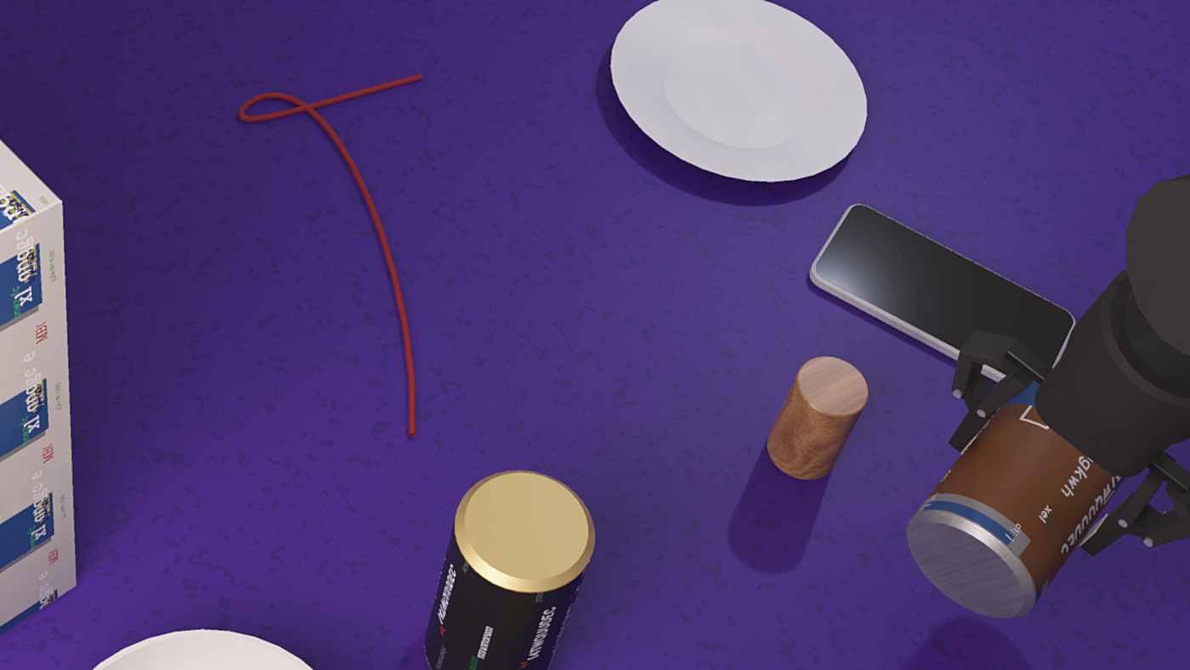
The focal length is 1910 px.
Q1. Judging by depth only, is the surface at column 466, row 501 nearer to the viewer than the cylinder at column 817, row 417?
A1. Yes

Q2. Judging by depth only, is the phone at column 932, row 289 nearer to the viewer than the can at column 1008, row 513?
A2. No

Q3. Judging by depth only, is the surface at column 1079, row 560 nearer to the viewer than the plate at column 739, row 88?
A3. Yes

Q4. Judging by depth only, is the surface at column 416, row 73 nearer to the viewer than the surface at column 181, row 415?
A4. No

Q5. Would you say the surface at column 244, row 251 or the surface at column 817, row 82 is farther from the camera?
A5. The surface at column 817, row 82

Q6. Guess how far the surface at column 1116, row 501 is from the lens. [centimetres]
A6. Approx. 111.9 centimeters

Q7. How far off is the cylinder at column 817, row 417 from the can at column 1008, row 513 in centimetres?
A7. Approx. 13.7 centimeters

